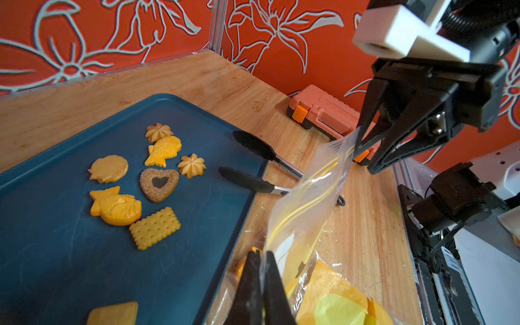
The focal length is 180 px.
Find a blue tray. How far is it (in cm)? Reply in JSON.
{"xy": [74, 265], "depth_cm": 18.1}
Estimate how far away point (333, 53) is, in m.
0.594
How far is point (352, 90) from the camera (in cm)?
62.6
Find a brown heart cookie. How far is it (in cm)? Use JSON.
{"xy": [158, 181], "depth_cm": 25.7}
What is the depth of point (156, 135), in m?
0.308
